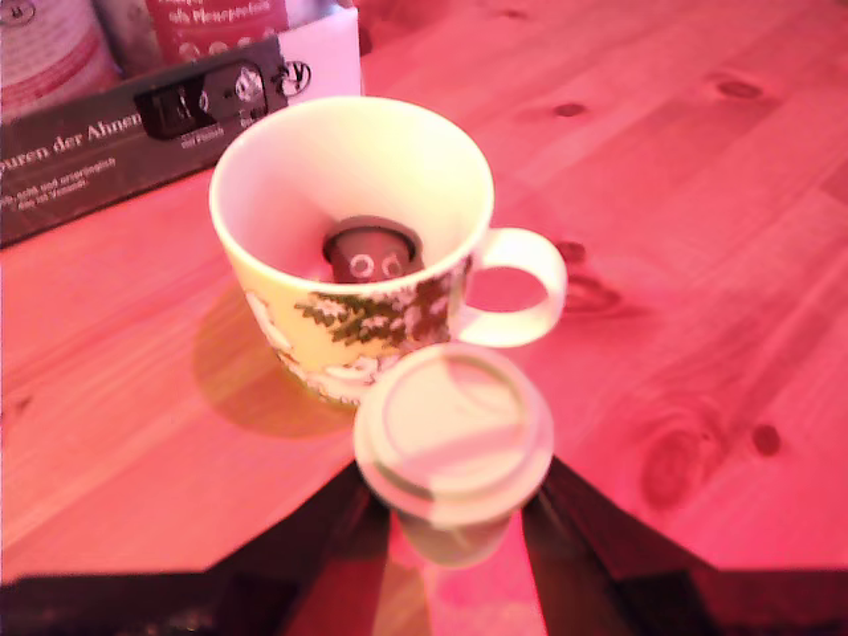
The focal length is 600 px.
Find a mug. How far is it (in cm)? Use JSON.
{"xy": [351, 213], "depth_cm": 23.1}
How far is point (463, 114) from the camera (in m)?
0.327
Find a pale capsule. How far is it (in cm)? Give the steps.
Pixel: (453, 429)
Endpoints: (397, 362), (510, 515)
Span in the image = √((510 - 397)² + (515 - 362)²) = 190 px
Real span ≈ 3.5 cm
Depth = focal length × real span / span in the image = 600 × 3.5 / 190 = 11.1 cm
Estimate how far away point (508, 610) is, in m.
0.186
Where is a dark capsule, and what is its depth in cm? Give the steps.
Pixel: (372, 251)
Endpoints: (325, 257), (419, 238)
Span in the image = √((419 - 325)² + (257 - 238)²) = 96 px
Real span ≈ 3.7 cm
Depth = focal length × real span / span in the image = 600 × 3.7 / 96 = 23.1 cm
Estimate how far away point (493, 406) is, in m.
0.111
